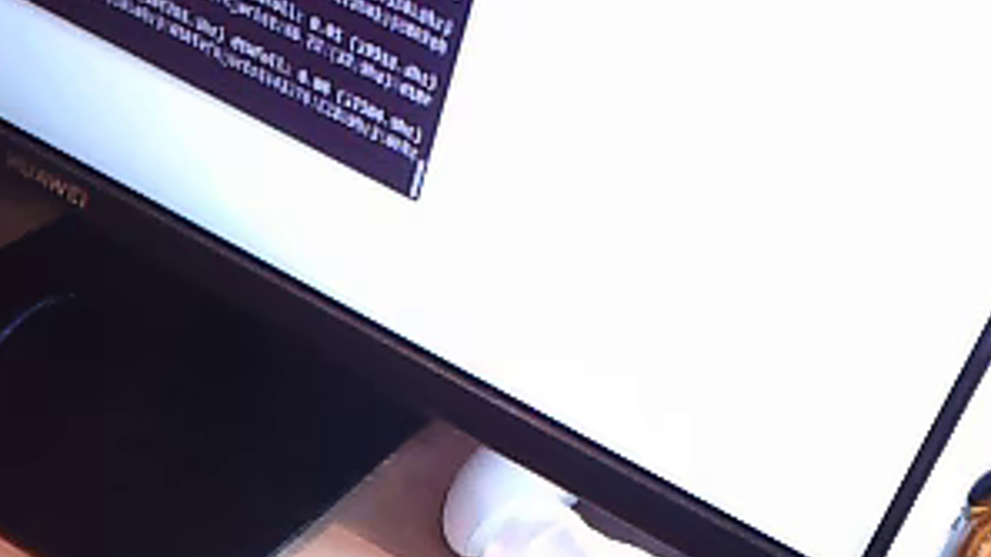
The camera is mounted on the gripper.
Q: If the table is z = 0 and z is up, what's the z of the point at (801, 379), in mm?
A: 177 millimetres
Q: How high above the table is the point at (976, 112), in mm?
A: 256 millimetres
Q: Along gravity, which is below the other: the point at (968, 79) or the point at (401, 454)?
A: the point at (401, 454)
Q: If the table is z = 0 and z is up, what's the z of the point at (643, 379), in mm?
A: 155 millimetres
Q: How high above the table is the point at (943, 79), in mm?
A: 260 millimetres
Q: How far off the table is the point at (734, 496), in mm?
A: 136 millimetres
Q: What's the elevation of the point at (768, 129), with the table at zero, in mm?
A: 233 millimetres
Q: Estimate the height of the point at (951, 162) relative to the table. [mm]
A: 244 millimetres
